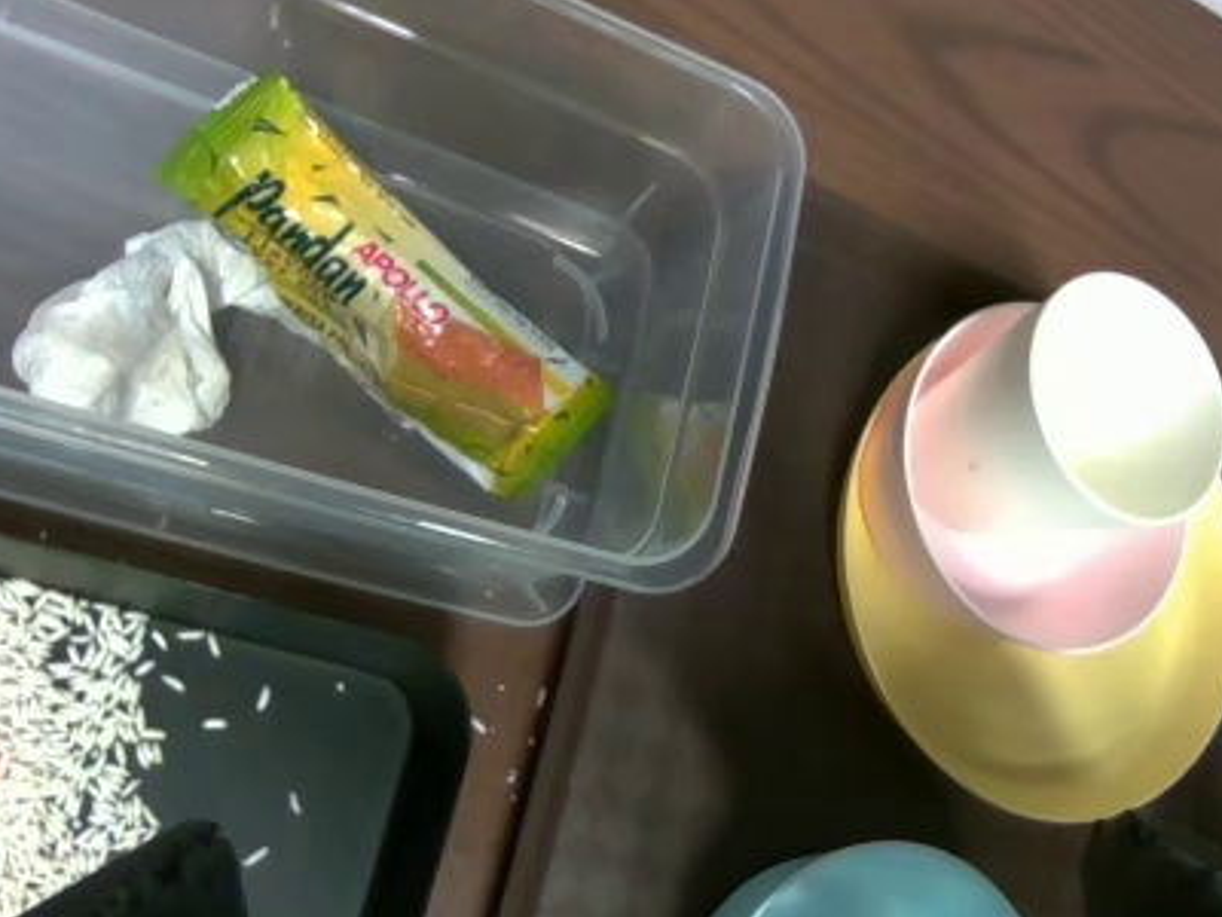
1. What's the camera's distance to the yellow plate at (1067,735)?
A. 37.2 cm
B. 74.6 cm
A
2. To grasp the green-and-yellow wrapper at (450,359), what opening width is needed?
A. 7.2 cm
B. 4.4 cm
B
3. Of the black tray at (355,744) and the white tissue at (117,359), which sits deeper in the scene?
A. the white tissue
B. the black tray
B
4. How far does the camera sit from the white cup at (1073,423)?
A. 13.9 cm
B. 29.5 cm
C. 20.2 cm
B
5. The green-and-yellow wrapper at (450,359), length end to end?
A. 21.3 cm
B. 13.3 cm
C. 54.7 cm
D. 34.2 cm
B
